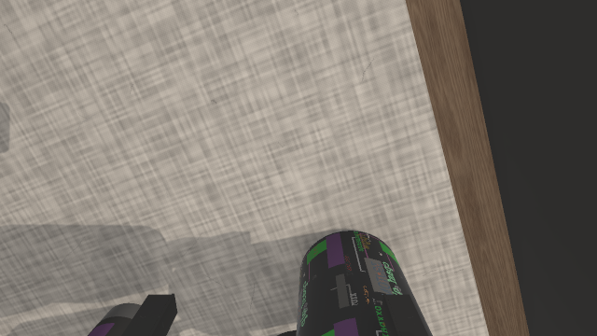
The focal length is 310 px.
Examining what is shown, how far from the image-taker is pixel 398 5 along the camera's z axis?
0.613 feet

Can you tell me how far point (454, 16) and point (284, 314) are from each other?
854mm

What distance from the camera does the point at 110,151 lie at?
8.65 inches

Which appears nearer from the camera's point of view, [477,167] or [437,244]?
[437,244]

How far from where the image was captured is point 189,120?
0.211m

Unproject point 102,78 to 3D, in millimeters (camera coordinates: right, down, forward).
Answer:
(-130, -59, 206)

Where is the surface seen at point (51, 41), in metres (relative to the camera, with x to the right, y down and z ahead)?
(-0.160, -0.082, 0.201)

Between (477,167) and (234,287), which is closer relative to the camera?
(234,287)

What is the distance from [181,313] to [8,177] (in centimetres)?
16.4

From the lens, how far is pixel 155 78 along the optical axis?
20.5 cm

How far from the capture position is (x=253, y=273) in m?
0.242

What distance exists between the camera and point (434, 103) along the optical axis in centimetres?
86.0

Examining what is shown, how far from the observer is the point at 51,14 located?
0.196 meters

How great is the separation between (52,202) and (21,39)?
11.3 cm

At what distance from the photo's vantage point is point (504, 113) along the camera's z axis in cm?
76.3

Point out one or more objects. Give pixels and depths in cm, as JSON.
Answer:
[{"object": "can", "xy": [348, 286], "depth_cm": 16.6}]

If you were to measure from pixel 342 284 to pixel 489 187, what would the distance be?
36.47 inches

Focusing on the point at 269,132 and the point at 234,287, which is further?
the point at 234,287
